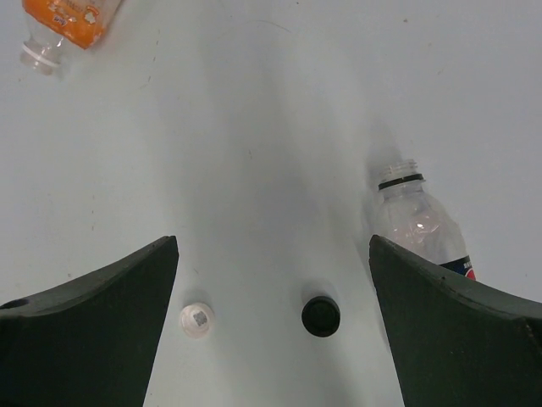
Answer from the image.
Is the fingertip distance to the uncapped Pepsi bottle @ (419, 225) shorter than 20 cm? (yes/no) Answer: Yes
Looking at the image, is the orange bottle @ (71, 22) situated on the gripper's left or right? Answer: left
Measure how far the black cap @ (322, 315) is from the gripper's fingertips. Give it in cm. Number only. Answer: 13.7
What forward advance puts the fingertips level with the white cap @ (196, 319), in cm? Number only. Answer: 2.7
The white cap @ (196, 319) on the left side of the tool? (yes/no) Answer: Yes
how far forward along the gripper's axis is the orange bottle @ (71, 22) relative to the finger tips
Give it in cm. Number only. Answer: 22.2
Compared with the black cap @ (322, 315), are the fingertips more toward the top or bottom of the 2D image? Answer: Top
